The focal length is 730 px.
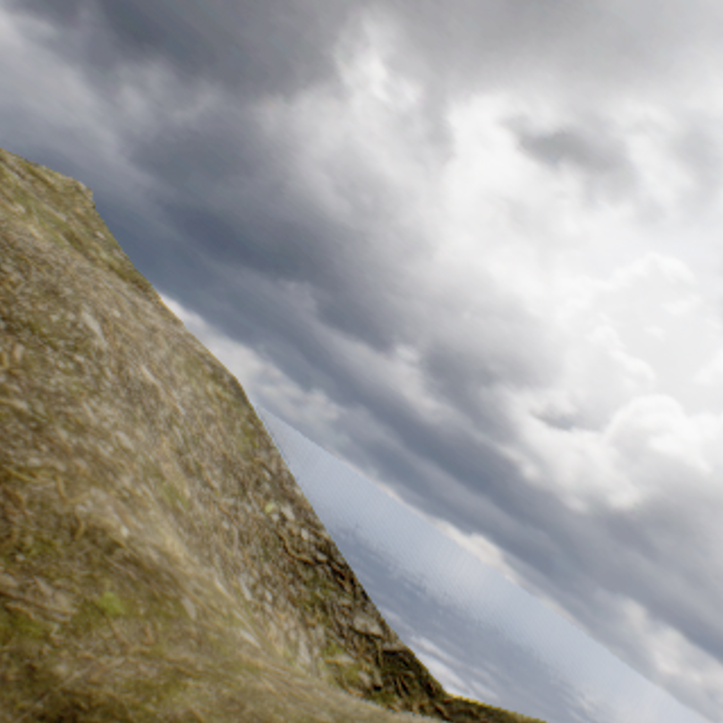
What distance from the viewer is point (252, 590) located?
39357mm

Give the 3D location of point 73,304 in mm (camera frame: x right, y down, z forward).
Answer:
(-14104, -3099, 36466)

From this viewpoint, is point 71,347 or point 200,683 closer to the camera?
point 200,683

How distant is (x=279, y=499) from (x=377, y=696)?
1259 cm

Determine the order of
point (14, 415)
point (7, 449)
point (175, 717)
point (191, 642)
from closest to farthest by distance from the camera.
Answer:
point (175, 717), point (191, 642), point (7, 449), point (14, 415)

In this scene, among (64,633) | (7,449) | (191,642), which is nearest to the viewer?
(64,633)

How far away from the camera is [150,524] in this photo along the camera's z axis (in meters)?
28.5

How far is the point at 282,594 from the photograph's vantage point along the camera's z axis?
1643 inches

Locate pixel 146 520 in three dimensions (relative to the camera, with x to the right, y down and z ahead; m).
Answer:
(-7.81, 5.43, 28.47)

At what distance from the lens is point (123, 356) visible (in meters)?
38.6

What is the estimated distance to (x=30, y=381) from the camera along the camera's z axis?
29517 millimetres

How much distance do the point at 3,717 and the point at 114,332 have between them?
79.9ft

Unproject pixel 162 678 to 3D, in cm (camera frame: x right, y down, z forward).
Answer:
(-492, 761, 2018)

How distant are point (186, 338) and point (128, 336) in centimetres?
1643

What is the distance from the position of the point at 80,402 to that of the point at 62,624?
1277 cm

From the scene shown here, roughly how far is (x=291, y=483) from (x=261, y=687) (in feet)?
96.0

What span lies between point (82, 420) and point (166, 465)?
6503mm

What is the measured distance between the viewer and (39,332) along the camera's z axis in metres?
33.4

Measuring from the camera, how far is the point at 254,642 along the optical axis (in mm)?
26029

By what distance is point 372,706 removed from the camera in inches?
935

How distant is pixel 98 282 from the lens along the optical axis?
43.0m

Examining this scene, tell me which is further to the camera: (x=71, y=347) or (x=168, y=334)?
(x=168, y=334)

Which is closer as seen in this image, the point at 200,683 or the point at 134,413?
the point at 200,683
